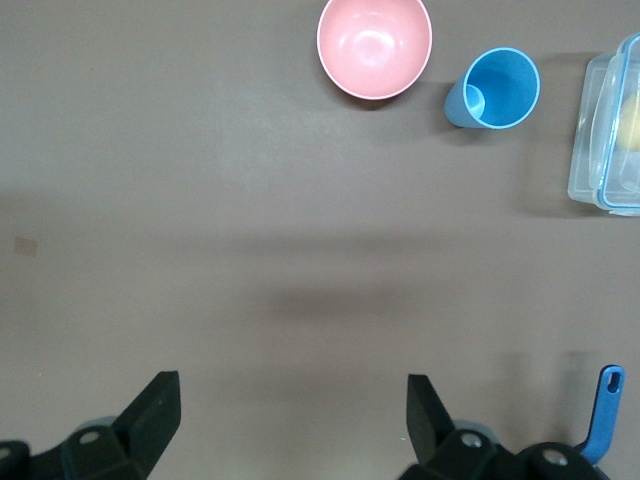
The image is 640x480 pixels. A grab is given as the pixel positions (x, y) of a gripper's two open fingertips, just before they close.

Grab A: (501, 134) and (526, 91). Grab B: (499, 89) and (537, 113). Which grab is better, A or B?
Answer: B

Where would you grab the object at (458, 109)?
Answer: [[463, 61], [487, 137]]

